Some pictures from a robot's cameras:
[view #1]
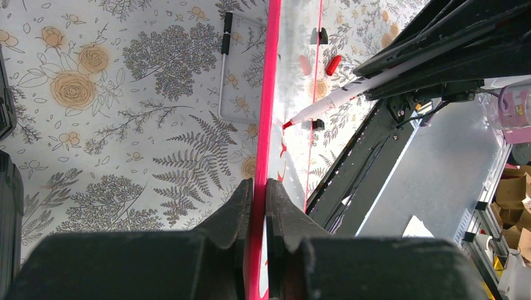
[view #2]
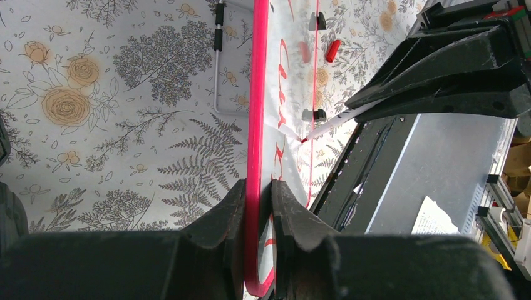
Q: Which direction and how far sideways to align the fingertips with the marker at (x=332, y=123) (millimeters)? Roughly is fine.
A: right: 65mm
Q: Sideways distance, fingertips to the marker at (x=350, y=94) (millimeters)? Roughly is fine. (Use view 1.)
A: right: 53mm
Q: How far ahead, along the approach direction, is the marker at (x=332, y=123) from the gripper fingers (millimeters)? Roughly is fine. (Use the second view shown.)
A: ~108mm
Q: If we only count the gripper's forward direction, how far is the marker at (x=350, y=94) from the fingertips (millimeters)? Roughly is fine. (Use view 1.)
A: ~51mm
